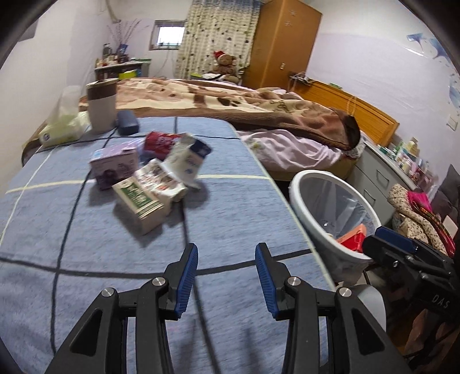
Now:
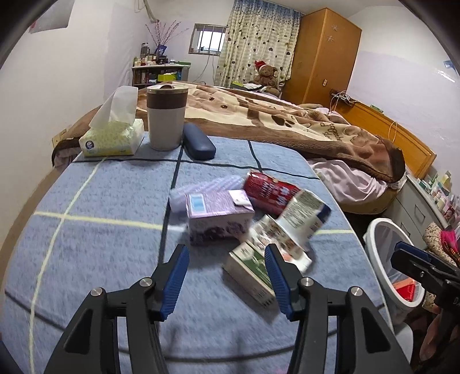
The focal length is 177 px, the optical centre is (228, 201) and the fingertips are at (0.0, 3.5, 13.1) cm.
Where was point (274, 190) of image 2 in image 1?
[166, 142]
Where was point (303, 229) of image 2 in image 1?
[177, 162]
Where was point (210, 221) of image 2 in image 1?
[104, 165]
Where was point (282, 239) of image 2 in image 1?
[163, 175]
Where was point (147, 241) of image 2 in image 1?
[72, 191]
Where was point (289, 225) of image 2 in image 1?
[169, 163]
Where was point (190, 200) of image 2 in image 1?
[94, 153]
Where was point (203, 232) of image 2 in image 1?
[101, 175]
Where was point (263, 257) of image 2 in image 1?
[139, 187]
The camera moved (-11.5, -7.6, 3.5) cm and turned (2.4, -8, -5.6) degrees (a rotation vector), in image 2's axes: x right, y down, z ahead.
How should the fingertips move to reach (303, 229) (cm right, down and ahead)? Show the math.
In image 1: (177, 162)
Lens distortion: too large to triangulate
Depth ≈ 19.1 cm
Right of the camera ≈ 8.7 cm
Down from the camera ≈ 3.2 cm
From the fingertips = (right, down, depth) − fingertips = (8.7, 3.2, 19.1) − (0.0, 3.5, 13.1) = (8.7, -0.3, 6.0) cm
Between the fingers? no
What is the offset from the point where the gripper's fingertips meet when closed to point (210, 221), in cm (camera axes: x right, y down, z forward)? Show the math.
In image 1: (104, 165)
Lens distortion: too large to triangulate
Depth ≈ 18.1 cm
Right of the camera = (x − centre x) × depth ÷ focal length = (210 − 228) × 18.1 ÷ 177 = -1.8 cm
Down from the camera = (y − centre y) × depth ÷ focal length = (221 − 201) × 18.1 ÷ 177 = 2.0 cm
From the fingertips = (right, down, depth) − fingertips = (-1.8, 2.0, 18.1) − (0.0, 3.5, 13.1) = (-1.8, -1.5, 5.0) cm
Between the fingers? no
